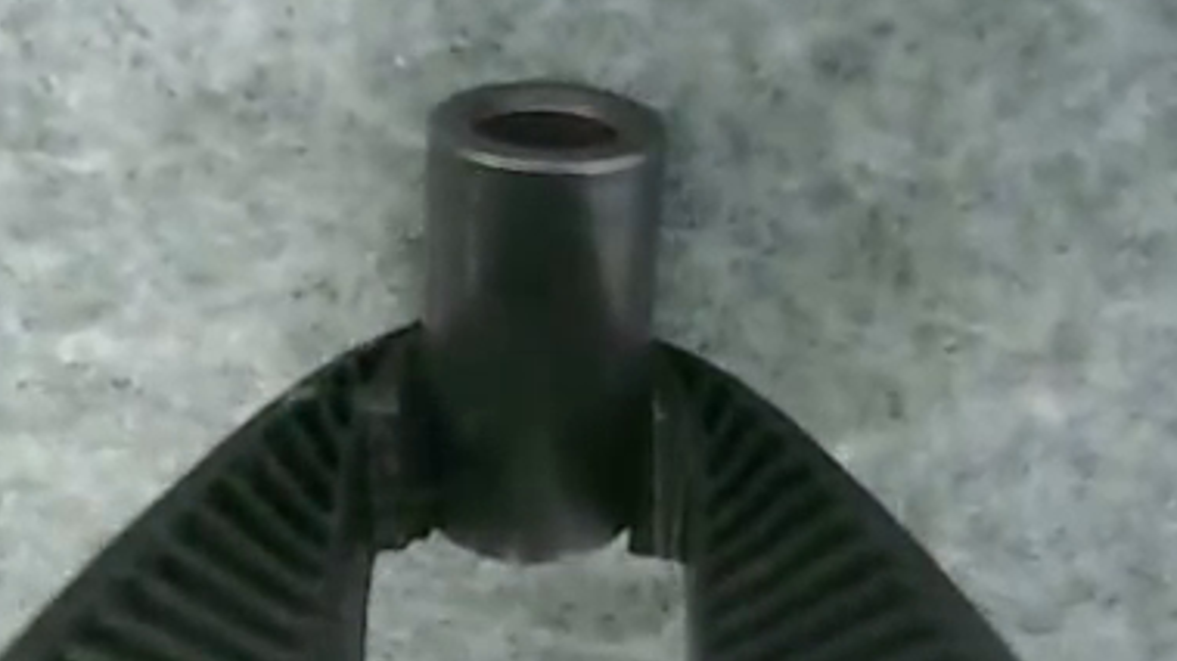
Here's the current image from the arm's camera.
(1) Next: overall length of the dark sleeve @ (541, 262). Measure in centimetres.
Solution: 4.0cm
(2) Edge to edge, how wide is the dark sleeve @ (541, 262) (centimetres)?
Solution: 1.8cm
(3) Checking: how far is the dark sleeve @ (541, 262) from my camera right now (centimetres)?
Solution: 10.7cm
